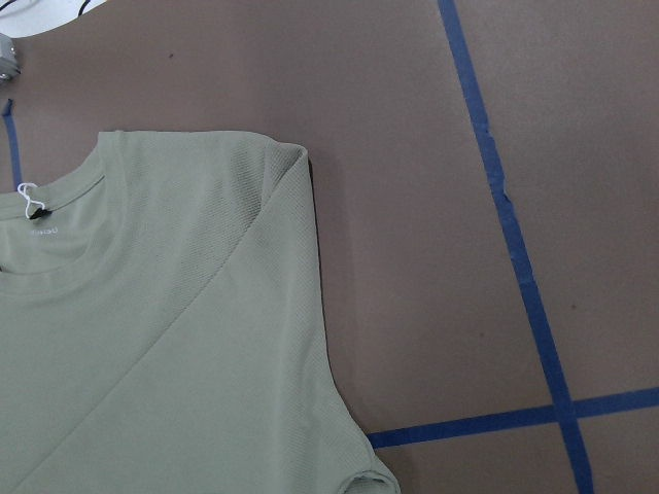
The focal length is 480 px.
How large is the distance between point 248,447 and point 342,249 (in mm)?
155

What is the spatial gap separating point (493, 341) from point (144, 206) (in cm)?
28.4

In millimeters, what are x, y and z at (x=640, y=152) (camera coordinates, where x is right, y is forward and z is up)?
(178, 273, 53)

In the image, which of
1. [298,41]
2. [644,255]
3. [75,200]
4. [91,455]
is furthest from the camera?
[75,200]

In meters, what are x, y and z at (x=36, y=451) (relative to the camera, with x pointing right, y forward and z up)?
(-0.251, 0.403, -0.175)

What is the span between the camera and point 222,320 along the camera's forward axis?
0.35 meters

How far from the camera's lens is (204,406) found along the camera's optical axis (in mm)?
352

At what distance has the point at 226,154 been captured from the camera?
365mm

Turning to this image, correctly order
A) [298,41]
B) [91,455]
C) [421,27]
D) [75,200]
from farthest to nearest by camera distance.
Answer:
[75,200]
[91,455]
[298,41]
[421,27]

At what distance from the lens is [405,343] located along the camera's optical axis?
12.16 inches

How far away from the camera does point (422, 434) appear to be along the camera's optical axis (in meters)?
0.30

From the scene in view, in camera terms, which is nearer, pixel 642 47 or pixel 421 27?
pixel 642 47

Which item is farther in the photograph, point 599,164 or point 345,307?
point 345,307

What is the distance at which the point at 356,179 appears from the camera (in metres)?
0.33

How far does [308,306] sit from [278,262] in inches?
1.51

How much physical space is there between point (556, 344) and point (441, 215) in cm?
10.3

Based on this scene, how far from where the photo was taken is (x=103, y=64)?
0.42 m

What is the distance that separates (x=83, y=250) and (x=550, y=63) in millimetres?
381

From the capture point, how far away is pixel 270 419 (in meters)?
0.33

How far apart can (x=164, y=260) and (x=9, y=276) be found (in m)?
0.17

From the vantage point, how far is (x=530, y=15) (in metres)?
0.30

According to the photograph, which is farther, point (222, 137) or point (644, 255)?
point (222, 137)

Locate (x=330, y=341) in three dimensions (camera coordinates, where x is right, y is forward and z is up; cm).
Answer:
(-0.1, 32.7, -6.6)
